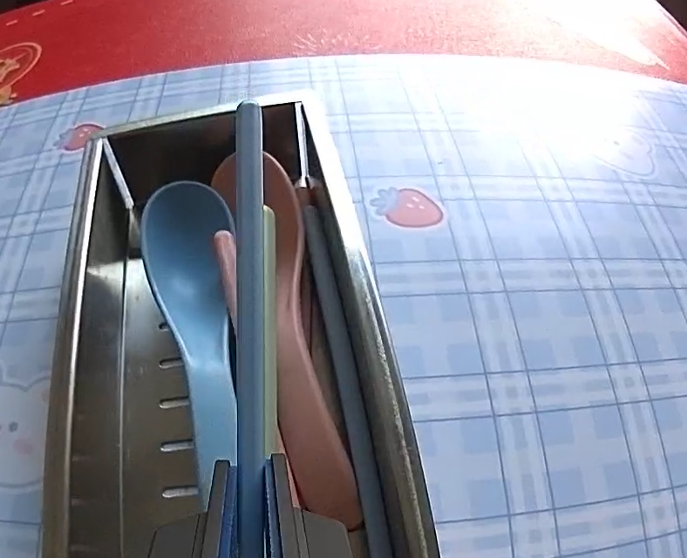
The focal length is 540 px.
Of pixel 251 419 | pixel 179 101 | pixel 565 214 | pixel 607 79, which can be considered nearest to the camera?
pixel 251 419

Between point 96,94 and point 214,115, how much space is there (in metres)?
0.139

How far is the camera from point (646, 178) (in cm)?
25.2

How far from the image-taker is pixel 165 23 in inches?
13.76

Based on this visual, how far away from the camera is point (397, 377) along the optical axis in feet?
0.447

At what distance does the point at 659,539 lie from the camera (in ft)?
0.475

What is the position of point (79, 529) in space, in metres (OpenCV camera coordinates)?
(-0.066, 0.063, 0.115)

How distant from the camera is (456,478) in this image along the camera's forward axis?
0.522ft

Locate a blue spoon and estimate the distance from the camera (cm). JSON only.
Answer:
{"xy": [193, 296], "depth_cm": 18.4}

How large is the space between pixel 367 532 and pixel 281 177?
0.128 meters

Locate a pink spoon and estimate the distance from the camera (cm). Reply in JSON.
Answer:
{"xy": [310, 383], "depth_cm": 15.4}

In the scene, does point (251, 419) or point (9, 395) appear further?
point (9, 395)

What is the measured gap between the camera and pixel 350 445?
14.9 centimetres

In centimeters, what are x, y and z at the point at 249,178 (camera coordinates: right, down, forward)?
(-2.5, -2.7, 14.2)

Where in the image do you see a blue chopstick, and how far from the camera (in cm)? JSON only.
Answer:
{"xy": [249, 296], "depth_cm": 13.5}

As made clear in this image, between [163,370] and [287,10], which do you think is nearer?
[163,370]

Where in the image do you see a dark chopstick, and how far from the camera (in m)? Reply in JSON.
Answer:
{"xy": [336, 313], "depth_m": 0.169}

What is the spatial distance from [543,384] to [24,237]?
230 millimetres

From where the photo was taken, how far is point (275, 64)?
303 mm

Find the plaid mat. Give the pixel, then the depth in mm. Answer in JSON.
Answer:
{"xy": [607, 383], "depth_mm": 180}

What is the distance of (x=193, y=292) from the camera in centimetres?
18.5

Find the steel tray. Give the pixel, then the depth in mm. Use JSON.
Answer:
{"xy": [84, 330], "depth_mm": 149}

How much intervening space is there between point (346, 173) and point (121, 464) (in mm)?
155
